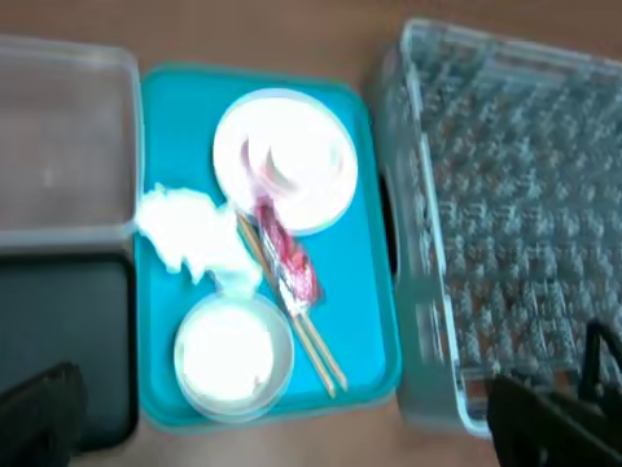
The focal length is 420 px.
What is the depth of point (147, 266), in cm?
45.3
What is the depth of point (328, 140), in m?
0.542
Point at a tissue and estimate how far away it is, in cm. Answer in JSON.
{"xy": [191, 232], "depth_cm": 43.2}
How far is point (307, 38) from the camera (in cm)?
60.9
